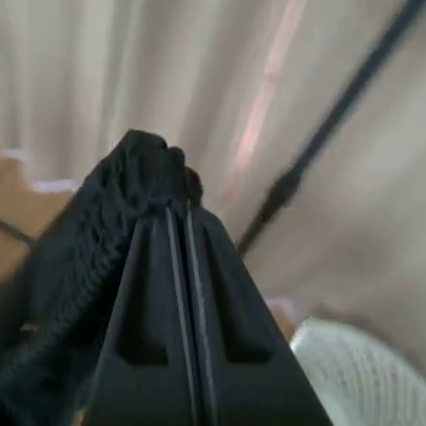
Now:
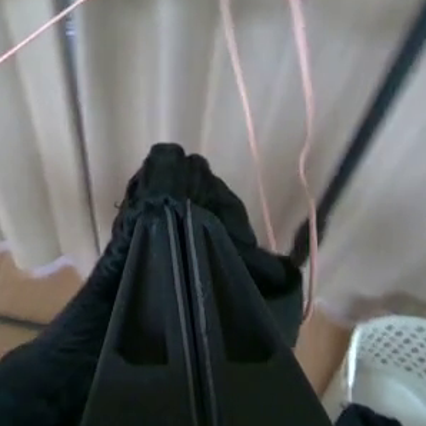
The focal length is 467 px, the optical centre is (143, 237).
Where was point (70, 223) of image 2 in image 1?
[82, 151]
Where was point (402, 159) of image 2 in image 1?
[403, 178]
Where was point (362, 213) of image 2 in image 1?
[351, 224]
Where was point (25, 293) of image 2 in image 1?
[19, 206]
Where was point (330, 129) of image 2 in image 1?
[347, 129]
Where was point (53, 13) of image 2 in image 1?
out of view
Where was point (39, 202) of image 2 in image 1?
[60, 121]
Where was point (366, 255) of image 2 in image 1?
[344, 270]
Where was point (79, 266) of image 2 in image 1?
hidden
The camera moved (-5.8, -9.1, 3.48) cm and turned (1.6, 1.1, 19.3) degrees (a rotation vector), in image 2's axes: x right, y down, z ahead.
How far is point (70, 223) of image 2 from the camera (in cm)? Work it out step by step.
In image 1: (82, 151)
Lens distortion: small
With the camera's turn undone = (82, 151) rotated by (-1.6, -1.1, -19.3) degrees = (50, 190)
Disparity in y = 190 - 223 = -33 px
Pixels from centre = 190 - 237 = -47 px
Depth = (focal length * move down - pixels from centre * move ahead) / disparity = (467 * (-9.1) - (-47) * 3.48) / (-33) = (-4249.7 - (-163.56)) / (-33) = -4086.14 / (-33) = 123.8 cm
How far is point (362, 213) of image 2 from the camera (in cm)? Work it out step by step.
In image 1: (351, 224)
Lens distortion: small
With the camera's turn undone = (351, 224) rotated by (-1.6, -1.1, -19.3) degrees = (326, 171)
Disparity in y = 171 - 213 = -42 px
Pixels from centre = 171 - 237 = -66 px
Depth = (focal length * move down - pixels from centre * move ahead) / disparity = (467 * (-9.1) - (-66) * 3.48) / (-42) = (-4249.7 - (-229.68)) / (-42) = -4020.02 / (-42) = 95.7 cm
